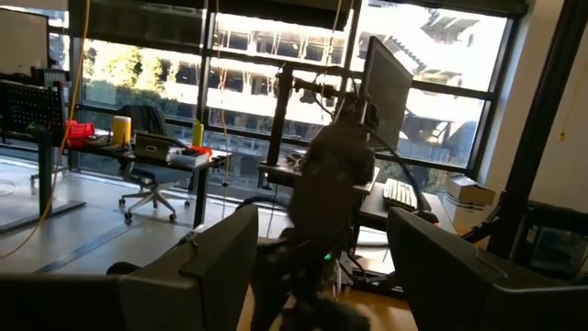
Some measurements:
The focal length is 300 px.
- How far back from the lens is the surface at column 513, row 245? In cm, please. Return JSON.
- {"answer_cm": 65.4}
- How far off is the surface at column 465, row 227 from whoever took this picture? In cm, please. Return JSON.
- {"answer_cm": 325.8}
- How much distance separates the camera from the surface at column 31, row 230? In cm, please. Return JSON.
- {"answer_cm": 242.3}
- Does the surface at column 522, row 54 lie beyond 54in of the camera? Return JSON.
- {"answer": true}
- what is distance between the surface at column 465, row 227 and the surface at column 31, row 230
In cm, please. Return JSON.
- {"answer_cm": 413.6}
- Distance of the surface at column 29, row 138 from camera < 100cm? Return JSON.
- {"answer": false}
